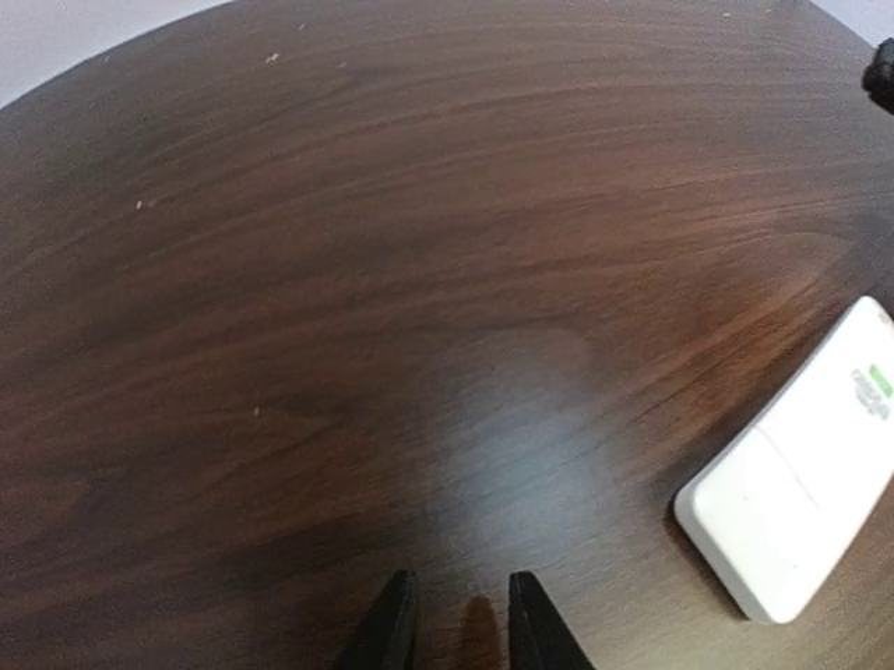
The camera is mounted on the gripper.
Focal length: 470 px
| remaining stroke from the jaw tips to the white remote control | 2.0 cm. |
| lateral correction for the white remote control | Right: 9.2 cm. |
